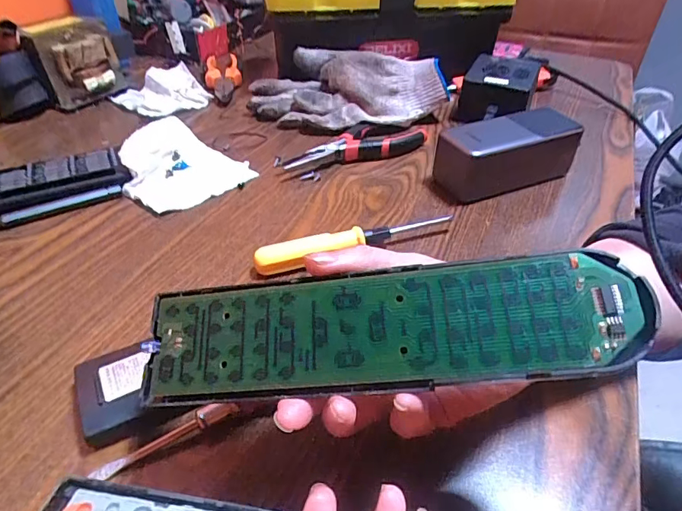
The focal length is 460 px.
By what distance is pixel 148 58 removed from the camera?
60.9 centimetres

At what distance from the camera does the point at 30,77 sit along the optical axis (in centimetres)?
50.2

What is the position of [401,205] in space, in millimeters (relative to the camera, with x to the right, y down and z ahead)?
(54, -44, 414)

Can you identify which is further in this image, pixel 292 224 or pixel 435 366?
pixel 292 224

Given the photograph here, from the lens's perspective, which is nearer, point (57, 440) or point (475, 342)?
point (475, 342)

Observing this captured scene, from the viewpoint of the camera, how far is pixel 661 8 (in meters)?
1.09

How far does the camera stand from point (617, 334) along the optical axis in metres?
0.16

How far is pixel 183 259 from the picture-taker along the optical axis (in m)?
0.35

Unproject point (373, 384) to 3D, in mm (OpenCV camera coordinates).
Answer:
(12, 48, 175)

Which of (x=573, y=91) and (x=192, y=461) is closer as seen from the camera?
(x=192, y=461)

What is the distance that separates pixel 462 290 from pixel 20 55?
550 millimetres

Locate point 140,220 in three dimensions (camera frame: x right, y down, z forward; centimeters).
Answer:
(-16.6, -2.9, 38.4)

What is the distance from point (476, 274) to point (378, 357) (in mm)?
50

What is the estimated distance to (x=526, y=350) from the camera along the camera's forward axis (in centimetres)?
16.6

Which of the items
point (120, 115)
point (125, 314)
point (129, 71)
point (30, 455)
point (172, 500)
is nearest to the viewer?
point (172, 500)

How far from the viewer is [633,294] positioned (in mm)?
164

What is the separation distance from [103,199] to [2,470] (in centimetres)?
23.4

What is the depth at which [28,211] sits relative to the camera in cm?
37.8

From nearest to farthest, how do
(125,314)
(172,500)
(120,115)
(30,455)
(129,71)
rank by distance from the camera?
(172,500) → (30,455) → (125,314) → (120,115) → (129,71)

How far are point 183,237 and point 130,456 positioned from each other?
0.601 feet

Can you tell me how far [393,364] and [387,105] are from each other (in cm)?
39.5

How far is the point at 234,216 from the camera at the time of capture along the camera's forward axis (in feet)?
1.29

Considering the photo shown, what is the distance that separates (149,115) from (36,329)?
0.992ft
